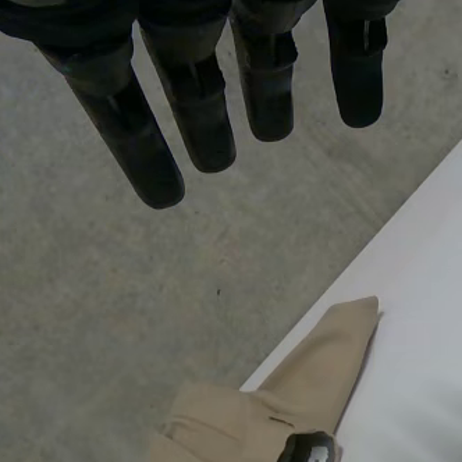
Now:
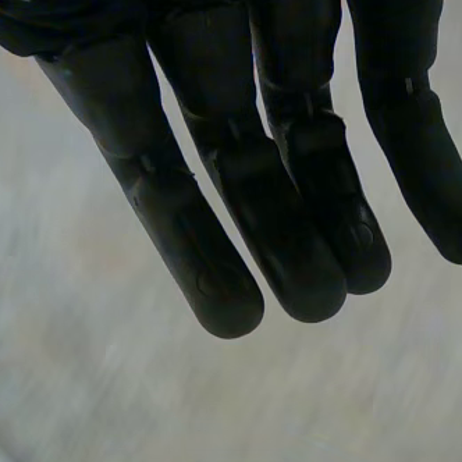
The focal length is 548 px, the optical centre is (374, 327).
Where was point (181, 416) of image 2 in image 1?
out of view
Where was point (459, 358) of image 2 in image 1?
[204, 252]
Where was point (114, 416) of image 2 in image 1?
out of view
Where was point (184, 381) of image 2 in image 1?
out of view
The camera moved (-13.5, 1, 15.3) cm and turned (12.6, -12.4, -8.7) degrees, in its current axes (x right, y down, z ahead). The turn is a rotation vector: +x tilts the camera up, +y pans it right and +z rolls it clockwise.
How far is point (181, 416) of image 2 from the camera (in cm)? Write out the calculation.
In image 1: out of view, so can't triangulate
Depth by eye: about 49.1 cm
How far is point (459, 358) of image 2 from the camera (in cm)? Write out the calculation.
In image 1: (204, 252)
Lens distortion: small
Without the rotation = (204, 252) rotated by (-12.6, 12.4, 8.7) degrees = (332, 359)
Shift in x = 332 - 459 = -127 px
Pixels from centre = 332 - 374 = -42 px
Depth = (focal length * move right - pixels from centre * move ahead) / shift = (548 * (-13.5) - (-42) * 15.3) / (-127) = (-7398 - (-642.6)) / (-127) = -6755.4 / (-127) = 53.2 cm
